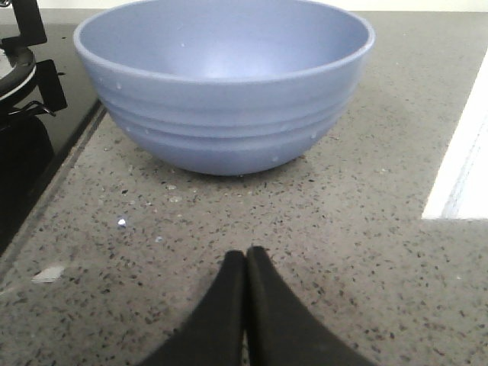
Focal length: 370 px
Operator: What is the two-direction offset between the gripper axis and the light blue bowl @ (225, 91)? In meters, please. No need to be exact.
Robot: Left 0.01 m, then up 0.05 m
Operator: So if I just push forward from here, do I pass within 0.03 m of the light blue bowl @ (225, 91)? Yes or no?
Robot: No
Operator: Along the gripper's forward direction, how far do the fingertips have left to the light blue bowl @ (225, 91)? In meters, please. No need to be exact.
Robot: Approx. 0.04 m
